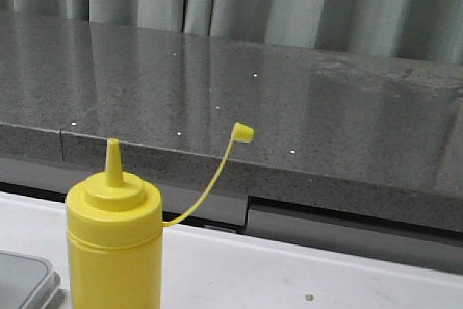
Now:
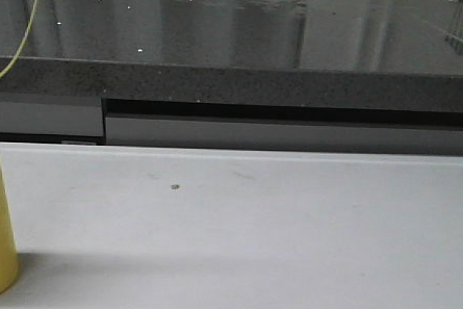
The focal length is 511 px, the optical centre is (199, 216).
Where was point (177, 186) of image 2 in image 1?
[311, 297]
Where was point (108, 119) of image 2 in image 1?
[251, 211]
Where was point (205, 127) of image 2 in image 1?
[346, 233]
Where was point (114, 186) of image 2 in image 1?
[251, 288]
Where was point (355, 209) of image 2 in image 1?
out of view
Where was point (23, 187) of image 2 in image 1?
[167, 276]
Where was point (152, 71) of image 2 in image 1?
[303, 178]
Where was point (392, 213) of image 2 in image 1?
out of view
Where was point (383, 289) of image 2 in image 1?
out of view
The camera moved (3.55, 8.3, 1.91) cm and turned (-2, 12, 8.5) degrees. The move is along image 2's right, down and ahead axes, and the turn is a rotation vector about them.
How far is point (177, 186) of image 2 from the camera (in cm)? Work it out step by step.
Match in image 1: (311, 297)
Lens distortion: small
With the camera's turn undone = (311, 297) rotated by (2, -12, -8.5) degrees = (211, 268)
Shift in y = 268 - 186 = 82 px
Pixels from centre = 268 - 216 = 52 px
Depth = (focal length * move down - pixels from centre * move ahead) / shift = (511 * 8.3 - 52 * 1.91) / 82 = (4241.3 - 99.32) / 82 = 4141.98 / 82 = 50.5 cm
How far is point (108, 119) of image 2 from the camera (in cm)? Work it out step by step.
Match in image 1: (251, 211)
Lens distortion: small
With the camera's turn undone = (251, 211) rotated by (2, -12, -8.5) degrees = (141, 193)
Shift in y = 193 - 119 = 74 px
Pixels from centre = 193 - 216 = -23 px
Depth = (focal length * move down - pixels from centre * move ahead) / shift = (511 * 8.3 - (-23) * 1.91) / 74 = (4241.3 - (-43.93)) / 74 = 4285.23 / 74 = 57.9 cm
